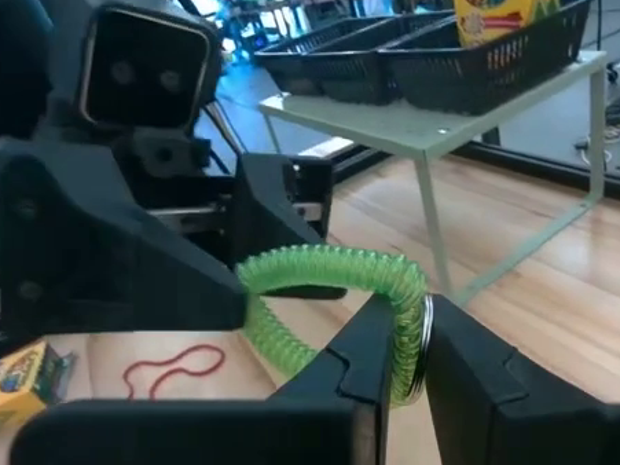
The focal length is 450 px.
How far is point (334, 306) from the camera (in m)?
0.436
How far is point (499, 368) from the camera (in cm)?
6.8
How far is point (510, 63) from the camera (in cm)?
33.8
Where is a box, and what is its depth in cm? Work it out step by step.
Position in the image: (495, 7)
Edge pixels: (457, 15), (545, 15)
Apparent size = 545 - 457 = 88 px
True size ≈ 7.5 cm
Depth = focal length × true size / apparent size = 450 × 7.5 / 88 = 38.4 cm
